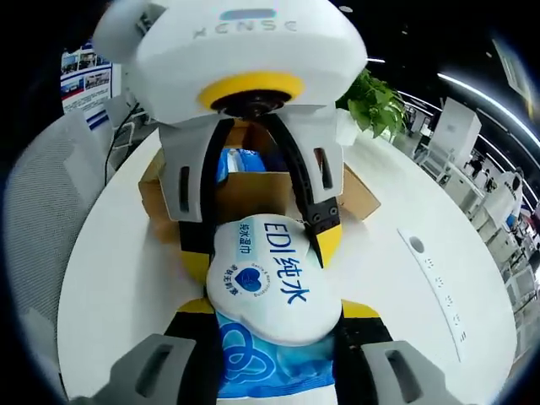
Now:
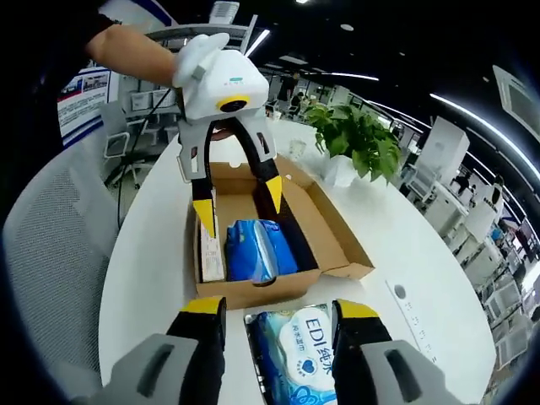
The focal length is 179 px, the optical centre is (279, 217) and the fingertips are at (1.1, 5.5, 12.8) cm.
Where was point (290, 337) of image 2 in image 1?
[230, 236]
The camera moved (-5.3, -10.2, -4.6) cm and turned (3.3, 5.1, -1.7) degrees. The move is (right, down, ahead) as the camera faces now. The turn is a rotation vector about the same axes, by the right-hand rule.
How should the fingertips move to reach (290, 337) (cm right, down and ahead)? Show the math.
Same point in image 1: (230, 236)
Lens distortion: too large to triangulate
Depth: about 16.5 cm
Right of the camera: about 1.3 cm
Down from the camera: about 13.4 cm
Offset = (right, down, depth) - fingertips = (1.3, 13.4, 16.5) - (1.1, 5.5, 12.8) = (0.2, 7.9, 3.7) cm
If I closed now, would that point be between the fingertips? no
